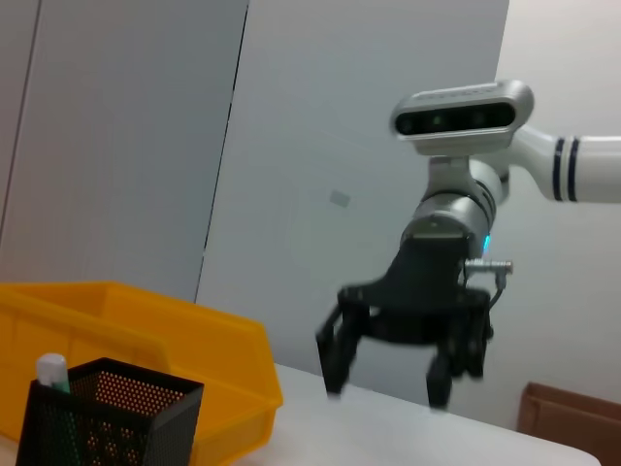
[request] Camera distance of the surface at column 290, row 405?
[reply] Its depth is about 28 inches.
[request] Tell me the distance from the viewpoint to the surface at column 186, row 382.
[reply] It's about 14 inches away.
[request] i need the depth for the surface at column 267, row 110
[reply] Roughly 37 inches from the viewpoint.
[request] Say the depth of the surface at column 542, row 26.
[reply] Around 101 inches.
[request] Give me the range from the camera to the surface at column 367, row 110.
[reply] 37 inches from the camera.
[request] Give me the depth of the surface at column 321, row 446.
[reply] It's about 24 inches away.
